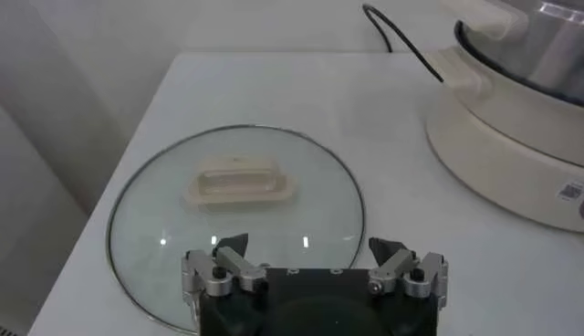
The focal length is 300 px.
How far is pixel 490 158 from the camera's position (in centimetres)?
34.3

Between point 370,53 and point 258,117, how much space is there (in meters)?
0.32

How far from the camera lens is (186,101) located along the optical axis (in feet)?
1.62

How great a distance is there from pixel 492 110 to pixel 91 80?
0.74 meters

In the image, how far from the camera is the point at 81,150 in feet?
2.54

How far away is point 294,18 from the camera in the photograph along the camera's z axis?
1.932 ft

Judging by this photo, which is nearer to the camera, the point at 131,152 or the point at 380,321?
the point at 380,321

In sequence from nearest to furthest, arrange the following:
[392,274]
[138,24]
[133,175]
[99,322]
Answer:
[392,274] → [99,322] → [133,175] → [138,24]

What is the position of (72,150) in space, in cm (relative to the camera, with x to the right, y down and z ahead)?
(-57.5, -5.0, 77.4)

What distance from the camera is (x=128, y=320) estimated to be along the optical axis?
0.870 feet

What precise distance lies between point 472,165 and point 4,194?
0.79 m

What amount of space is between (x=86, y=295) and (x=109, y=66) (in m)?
0.52

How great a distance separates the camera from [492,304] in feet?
0.93

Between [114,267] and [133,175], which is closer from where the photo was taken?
[114,267]

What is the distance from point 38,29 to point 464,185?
2.592 feet

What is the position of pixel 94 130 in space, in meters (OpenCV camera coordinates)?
(-0.492, -0.096, 0.735)

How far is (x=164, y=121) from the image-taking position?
0.46m

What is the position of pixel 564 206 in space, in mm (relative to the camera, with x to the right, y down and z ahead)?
(290, 40, 318)

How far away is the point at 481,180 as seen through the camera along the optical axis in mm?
362

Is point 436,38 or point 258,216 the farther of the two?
point 436,38

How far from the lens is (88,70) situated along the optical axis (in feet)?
2.07

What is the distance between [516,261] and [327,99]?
0.34 m

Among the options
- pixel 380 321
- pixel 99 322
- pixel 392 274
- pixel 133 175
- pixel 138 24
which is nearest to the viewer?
pixel 380 321
